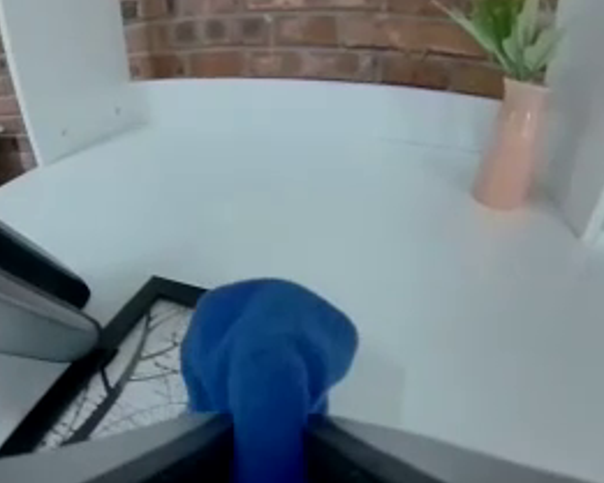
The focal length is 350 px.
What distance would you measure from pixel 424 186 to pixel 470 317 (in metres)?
0.207

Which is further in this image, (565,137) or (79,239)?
(565,137)

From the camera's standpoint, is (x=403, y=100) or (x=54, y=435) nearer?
(x=54, y=435)

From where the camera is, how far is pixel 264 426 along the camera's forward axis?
0.310 ft

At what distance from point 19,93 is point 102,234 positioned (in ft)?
1.006

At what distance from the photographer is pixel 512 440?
153 mm

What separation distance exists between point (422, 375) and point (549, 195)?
1.114 feet

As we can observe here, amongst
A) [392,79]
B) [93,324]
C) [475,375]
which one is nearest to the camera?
[93,324]

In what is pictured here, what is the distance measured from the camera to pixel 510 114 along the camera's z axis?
1.022 feet

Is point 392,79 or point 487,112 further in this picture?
point 392,79

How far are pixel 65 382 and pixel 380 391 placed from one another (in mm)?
171

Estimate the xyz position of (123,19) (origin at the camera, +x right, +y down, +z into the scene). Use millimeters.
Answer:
(-360, -461, 592)

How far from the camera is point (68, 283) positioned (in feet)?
0.667

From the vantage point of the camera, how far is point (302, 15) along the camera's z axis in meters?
0.533

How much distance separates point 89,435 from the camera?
13.7 cm

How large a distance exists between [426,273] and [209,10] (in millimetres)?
599

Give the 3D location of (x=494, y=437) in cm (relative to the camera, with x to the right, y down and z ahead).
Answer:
(9.9, 10.0, 15.5)

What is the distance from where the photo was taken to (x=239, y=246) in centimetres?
28.7

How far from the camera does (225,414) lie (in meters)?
0.101

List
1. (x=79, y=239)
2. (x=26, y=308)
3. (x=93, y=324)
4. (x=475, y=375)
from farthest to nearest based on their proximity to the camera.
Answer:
(x=79, y=239) → (x=475, y=375) → (x=93, y=324) → (x=26, y=308)

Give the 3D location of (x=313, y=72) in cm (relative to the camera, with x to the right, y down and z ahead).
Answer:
(2.4, -29.9, 58.4)

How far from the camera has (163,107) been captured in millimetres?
606

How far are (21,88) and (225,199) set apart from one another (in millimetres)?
357
